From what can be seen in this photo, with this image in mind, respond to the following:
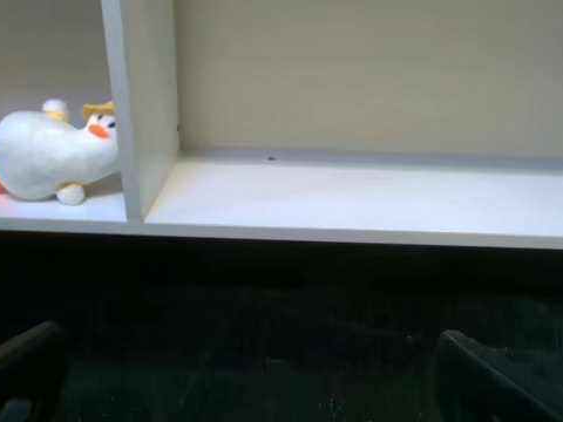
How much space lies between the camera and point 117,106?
0.872ft

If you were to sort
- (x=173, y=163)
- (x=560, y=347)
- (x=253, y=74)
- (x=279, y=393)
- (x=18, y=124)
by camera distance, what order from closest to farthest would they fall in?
(x=279, y=393) → (x=18, y=124) → (x=560, y=347) → (x=173, y=163) → (x=253, y=74)

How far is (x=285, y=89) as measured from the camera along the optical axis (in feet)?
1.498

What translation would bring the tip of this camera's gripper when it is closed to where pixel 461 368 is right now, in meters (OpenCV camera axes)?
(0.048, 0.004, -0.009)

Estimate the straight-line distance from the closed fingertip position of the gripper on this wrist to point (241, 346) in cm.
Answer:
22.4

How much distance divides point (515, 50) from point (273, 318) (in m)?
0.402

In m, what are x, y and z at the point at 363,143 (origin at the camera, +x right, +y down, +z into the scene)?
(0.102, -0.085, 0.495)

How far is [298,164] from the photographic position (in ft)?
1.466

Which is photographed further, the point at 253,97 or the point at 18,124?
the point at 253,97

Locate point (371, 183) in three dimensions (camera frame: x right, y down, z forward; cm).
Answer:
(9.3, -2.9, 41.2)

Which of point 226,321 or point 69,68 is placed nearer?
point 226,321

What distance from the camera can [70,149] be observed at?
0.309m

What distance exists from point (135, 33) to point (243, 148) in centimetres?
22.3

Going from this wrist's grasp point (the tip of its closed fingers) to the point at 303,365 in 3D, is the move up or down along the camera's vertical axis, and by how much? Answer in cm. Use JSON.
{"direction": "down", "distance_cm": 8.7}

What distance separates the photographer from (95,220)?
0.305 m

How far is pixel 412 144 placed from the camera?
1.639 ft

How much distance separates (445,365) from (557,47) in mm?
500

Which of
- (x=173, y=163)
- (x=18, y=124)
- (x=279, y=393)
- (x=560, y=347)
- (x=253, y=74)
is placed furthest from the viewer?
(x=253, y=74)

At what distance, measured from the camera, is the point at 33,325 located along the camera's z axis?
0.307m

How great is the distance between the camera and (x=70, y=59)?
411mm

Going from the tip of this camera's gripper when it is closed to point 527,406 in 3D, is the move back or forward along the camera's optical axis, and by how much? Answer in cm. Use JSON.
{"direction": "back", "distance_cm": 2.7}

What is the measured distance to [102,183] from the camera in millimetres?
365

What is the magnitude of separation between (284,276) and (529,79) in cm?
36.7

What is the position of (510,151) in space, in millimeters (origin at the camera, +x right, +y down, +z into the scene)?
(289, -75, 511)

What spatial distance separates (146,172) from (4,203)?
0.136m

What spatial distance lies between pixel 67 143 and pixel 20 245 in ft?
0.595

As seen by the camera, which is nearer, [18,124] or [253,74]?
[18,124]
